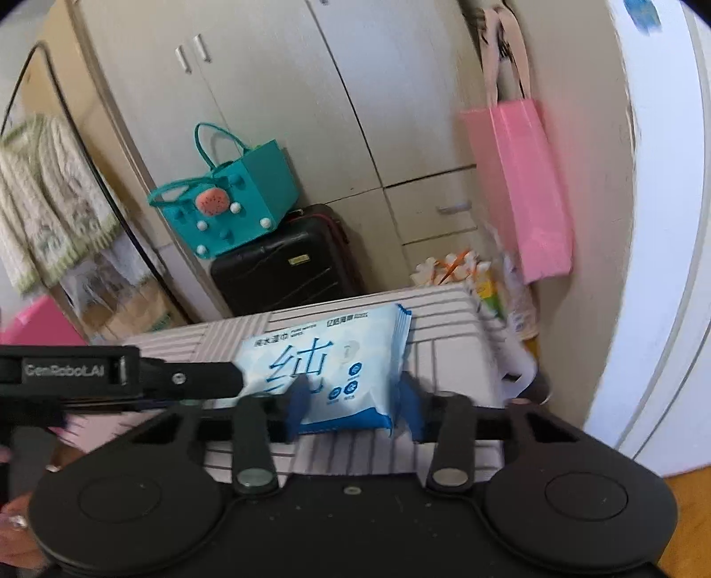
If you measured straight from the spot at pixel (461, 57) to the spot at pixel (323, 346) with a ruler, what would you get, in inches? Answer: Around 32.7in, point to point.
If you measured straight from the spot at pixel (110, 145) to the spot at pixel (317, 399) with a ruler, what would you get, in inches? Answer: Around 55.6in, point to point.
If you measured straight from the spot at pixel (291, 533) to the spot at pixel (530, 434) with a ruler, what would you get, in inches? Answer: Around 2.4in, point to point.
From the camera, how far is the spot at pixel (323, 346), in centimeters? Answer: It's about 18.6cm away.
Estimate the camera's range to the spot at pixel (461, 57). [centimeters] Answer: Around 62.0cm.
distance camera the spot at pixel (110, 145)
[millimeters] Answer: Somewhere near 942mm.
